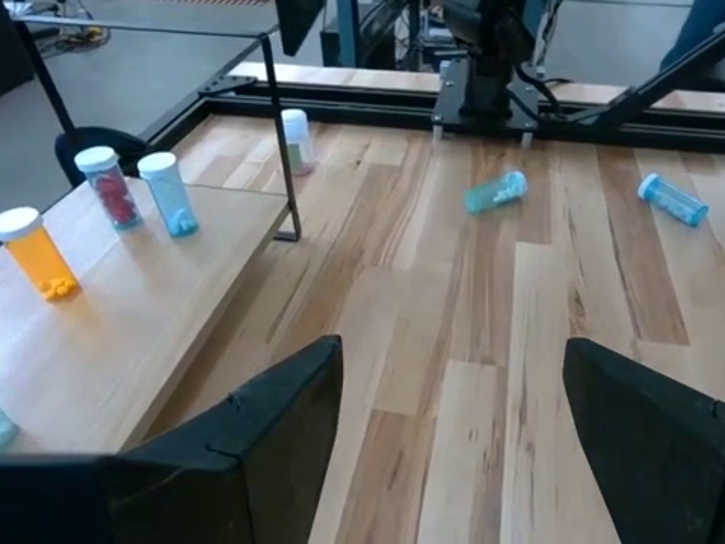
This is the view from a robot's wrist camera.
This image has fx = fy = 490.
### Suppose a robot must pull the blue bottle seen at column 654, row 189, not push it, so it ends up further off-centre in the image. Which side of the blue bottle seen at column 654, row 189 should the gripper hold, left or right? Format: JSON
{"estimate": "right"}

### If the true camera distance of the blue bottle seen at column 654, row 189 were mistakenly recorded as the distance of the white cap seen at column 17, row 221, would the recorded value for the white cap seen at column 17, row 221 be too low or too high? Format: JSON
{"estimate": "too high"}

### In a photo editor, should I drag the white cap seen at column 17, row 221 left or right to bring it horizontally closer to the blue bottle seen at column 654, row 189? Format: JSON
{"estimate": "right"}

